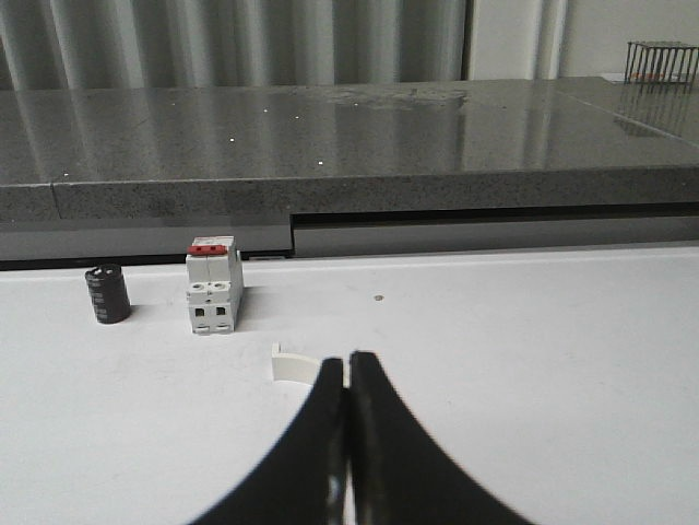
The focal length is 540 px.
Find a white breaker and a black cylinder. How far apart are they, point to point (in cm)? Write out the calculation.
White breaker: at (214, 267), depth ≈ 45.8 cm
Black cylinder: at (110, 303), depth ≈ 47.3 cm
Offset across the image ≈ 9.9 cm
Depth offset = 47.3 - 45.8 = 1.5 cm
Total distance = √(offset across the image² + depth offset²) = √(9.9² + 1.5²) = 10.0 cm
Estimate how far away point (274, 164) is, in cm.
58.4
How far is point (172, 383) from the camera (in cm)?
41.0
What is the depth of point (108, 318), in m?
0.477
